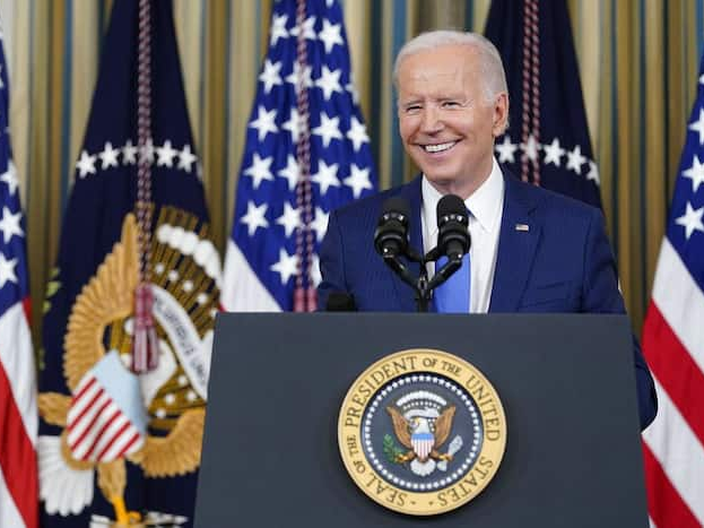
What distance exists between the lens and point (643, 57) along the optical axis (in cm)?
932

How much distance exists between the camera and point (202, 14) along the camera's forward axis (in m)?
9.52

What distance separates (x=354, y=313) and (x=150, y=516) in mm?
5645

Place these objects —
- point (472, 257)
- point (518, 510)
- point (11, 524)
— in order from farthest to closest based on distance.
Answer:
point (11, 524) → point (472, 257) → point (518, 510)

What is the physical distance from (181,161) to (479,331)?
228 inches

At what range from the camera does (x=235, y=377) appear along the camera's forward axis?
3.17 meters

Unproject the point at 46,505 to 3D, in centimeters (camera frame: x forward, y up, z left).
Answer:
(844, -92, 116)

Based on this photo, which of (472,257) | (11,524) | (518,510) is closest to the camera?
(518,510)

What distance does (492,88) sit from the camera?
4866 millimetres

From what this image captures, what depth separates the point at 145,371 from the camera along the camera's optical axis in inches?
330

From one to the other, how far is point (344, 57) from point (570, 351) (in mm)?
5755

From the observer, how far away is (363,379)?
307cm

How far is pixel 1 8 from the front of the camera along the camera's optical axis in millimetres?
9304

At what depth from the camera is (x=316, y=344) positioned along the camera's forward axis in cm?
315

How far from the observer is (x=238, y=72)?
9.55 m

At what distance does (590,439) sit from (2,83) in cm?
602

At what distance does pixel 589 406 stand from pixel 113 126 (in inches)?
229

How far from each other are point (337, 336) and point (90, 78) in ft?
21.3

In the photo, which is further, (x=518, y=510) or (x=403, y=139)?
(x=403, y=139)

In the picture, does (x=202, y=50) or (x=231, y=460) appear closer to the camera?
(x=231, y=460)

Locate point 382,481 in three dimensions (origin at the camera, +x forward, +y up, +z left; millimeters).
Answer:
(3010, -294, -41)

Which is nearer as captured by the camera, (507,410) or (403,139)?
(507,410)

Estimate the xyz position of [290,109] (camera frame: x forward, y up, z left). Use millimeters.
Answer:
(8814, 615, 242)
